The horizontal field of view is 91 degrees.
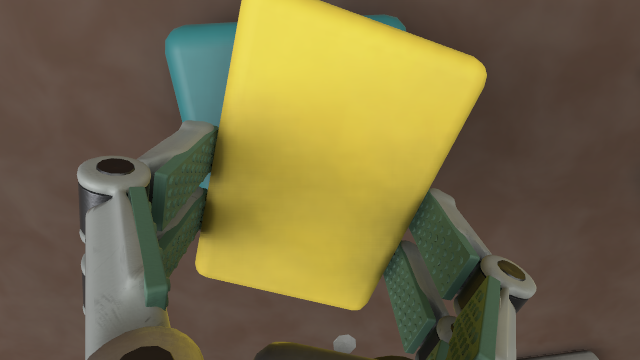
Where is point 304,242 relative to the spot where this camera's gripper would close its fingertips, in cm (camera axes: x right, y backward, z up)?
(-0.2, -0.4, -1.2)

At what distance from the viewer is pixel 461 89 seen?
109 millimetres

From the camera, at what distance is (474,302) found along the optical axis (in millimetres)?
90

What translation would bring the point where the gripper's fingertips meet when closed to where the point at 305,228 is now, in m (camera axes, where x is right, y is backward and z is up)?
(-0.002, 0.000, -0.005)

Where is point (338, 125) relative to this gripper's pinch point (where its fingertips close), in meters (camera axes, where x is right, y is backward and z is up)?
(0.011, 0.020, 0.036)

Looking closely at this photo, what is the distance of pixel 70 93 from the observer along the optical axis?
7.83 inches

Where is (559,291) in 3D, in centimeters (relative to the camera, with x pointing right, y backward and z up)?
(21.1, -27.7, -9.8)

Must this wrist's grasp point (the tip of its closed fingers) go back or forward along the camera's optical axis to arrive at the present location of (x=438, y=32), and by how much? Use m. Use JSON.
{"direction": "forward", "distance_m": 0.048}

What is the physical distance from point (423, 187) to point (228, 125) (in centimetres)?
8.0

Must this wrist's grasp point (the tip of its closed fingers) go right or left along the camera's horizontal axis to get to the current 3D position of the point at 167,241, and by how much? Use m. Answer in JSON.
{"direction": "left", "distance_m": 0.047}

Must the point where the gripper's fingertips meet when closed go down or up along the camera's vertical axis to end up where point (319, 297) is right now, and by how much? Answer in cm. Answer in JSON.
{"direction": "down", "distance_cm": 4.2}

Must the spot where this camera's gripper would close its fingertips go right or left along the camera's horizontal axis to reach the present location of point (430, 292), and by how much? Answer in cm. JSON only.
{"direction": "right", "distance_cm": 4.8}

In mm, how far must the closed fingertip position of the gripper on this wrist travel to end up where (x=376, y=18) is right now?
96

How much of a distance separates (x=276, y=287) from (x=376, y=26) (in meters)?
0.12

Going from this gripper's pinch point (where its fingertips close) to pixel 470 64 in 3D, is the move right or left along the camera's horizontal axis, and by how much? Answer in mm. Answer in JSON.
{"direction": "right", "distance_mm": 56}

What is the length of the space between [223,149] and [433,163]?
3.20 inches

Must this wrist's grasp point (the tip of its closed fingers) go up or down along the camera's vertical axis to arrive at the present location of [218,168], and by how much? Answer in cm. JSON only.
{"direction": "up", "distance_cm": 2.1}

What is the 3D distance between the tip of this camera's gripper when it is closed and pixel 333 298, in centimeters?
4.8

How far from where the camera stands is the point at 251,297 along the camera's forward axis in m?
0.28

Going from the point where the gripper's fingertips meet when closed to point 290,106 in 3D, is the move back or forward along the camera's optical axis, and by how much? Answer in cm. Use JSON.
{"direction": "back", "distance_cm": 2.3}
